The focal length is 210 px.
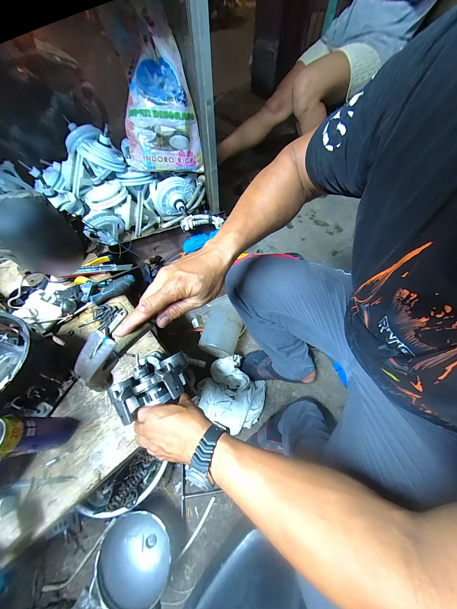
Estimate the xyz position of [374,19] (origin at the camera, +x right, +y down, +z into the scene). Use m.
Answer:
(0.545, -1.065, 0.769)

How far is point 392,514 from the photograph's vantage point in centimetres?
19.3

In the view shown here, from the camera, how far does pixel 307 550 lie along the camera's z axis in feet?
0.62

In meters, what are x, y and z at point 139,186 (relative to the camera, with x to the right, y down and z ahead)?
(-0.347, -0.460, 0.804)

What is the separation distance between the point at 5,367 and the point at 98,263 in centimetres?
30.5

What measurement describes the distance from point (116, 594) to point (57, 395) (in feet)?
1.57

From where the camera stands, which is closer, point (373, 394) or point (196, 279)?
point (196, 279)

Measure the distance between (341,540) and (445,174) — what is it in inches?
12.97

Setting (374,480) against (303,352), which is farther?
(303,352)

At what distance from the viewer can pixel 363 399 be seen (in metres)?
0.37

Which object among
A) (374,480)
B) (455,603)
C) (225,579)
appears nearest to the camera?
(455,603)

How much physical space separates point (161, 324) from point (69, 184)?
0.82m

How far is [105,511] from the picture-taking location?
0.50 m

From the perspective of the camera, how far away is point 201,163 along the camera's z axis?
764 millimetres

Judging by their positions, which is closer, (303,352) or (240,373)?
(303,352)

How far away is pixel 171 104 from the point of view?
0.64m

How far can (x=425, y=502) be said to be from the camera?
0.25 metres

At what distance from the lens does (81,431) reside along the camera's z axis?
39.2 centimetres

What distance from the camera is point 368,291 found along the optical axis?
26.3 cm

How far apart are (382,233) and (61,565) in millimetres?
1015

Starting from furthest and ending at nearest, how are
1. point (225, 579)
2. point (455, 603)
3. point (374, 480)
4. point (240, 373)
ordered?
1. point (240, 373)
2. point (225, 579)
3. point (374, 480)
4. point (455, 603)

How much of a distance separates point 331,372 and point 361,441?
1.485 feet

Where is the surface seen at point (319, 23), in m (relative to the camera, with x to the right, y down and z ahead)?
(0.724, -2.241, 1.639)
